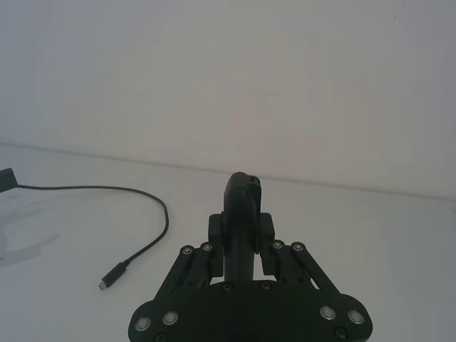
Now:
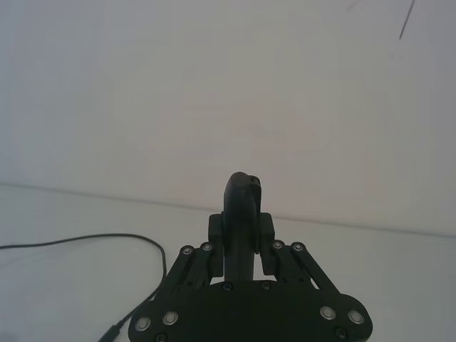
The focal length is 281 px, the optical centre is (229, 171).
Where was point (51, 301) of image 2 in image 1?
[58, 243]
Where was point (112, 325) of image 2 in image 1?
[119, 263]
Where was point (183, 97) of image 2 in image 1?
[187, 58]
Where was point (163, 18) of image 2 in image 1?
out of view
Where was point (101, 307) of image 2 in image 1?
[107, 249]
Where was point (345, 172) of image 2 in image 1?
[342, 139]
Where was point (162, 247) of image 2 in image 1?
[164, 203]
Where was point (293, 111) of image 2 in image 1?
[295, 76]
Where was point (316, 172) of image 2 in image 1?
[314, 138]
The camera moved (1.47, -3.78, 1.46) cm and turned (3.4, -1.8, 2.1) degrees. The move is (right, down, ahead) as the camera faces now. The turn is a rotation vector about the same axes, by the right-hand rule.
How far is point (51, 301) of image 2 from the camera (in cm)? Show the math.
Match in image 1: (58, 243)
Lens distortion: small
Without the rotation = (58, 243) rotated by (-3.4, 1.8, -2.1) degrees = (70, 266)
Parallax in y = 266 − 301 = -35 px
Pixels from centre = 266 − 171 = 95 px
Depth = (focal length × move down − pixels from centre × move ahead) / parallax = (281 × (-3.78) − 95 × 1.46) / (-35) = (-1062.18 − 138.7) / (-35) = -1200.88 / (-35) = 34.3 cm
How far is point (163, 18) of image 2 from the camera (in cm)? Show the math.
Match in image 1: out of view, so can't triangulate
Depth ≈ 45.4 cm
